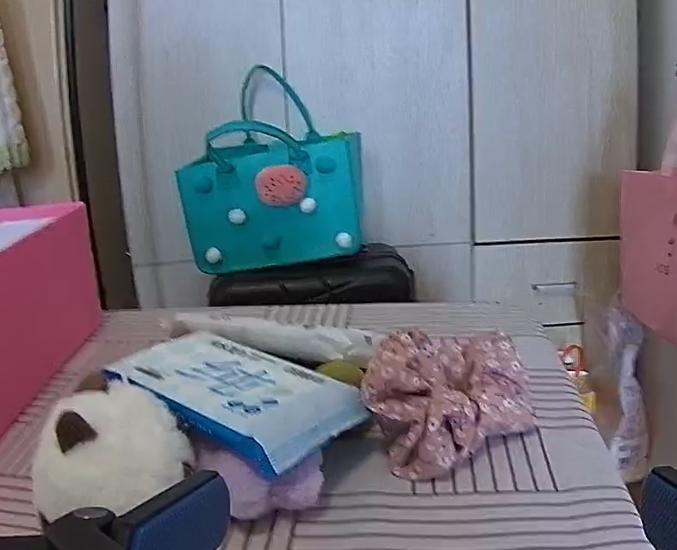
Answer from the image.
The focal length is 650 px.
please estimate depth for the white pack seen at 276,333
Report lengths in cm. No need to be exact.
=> 37
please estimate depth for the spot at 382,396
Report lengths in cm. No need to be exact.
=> 31
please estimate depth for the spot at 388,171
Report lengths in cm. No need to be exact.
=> 119
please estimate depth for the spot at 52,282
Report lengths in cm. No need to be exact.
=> 45
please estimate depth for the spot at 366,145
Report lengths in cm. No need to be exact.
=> 118
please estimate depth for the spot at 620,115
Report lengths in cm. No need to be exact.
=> 114
